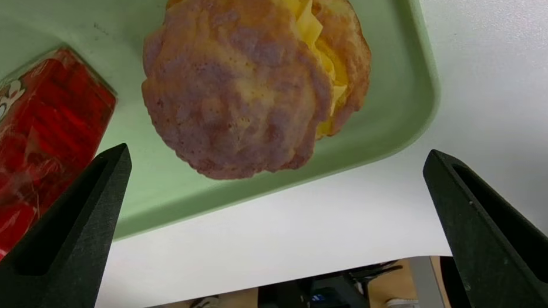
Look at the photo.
Judging by eye, the spot at (537,172) is 21.7 cm from the camera.
The distance separating the spot at (149,0) and the spot at (202,289) is roughly 27.7 cm.
Comparing the spot at (266,87) with the spot at (202,289), the object at greater depth is the spot at (202,289).
